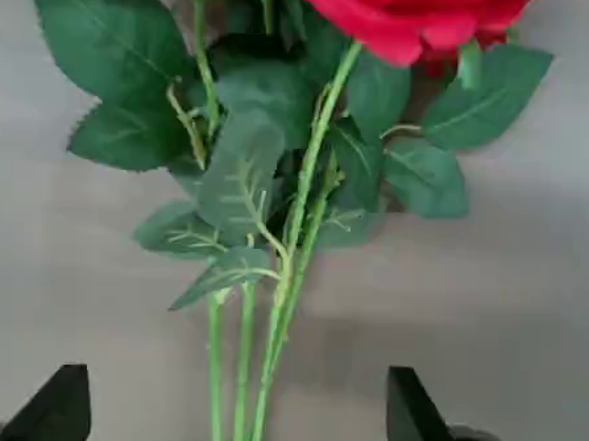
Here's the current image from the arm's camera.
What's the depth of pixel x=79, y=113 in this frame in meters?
~0.251 m
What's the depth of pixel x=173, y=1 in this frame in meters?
~0.239 m
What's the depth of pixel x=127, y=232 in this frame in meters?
~0.260 m
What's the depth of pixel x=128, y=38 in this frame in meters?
~0.169 m
